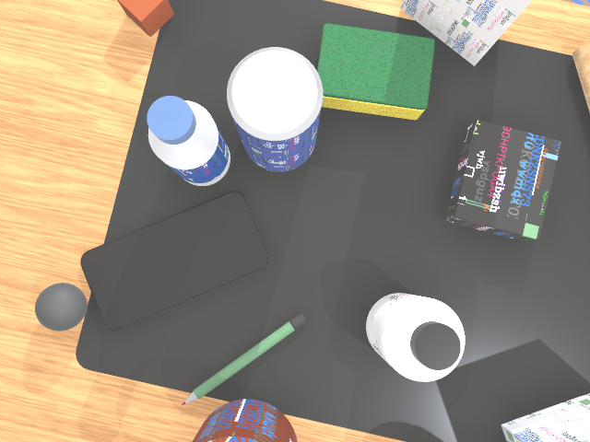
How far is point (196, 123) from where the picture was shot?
37.3 cm

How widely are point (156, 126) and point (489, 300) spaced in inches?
12.45

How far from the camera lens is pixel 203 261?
467 mm

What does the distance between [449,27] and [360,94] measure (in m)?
0.102

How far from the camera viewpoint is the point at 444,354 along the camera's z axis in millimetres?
347

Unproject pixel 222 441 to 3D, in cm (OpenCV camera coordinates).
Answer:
(-4.7, 14.4, 35.1)

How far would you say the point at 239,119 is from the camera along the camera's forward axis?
0.365 metres

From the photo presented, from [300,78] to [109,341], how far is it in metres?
0.279

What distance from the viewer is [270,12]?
49.7cm

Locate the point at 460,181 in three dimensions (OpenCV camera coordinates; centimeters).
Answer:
(14.2, -3.4, 46.2)

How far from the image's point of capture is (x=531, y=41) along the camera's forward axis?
1.627 ft

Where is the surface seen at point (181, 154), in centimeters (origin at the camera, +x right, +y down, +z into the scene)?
(-8.0, -4.7, 38.0)

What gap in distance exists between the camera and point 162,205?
1.575ft

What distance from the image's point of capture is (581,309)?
47.2 centimetres

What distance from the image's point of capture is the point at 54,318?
0.433m

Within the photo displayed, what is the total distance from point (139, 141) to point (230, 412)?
9.73 inches

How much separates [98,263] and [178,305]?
7.7cm
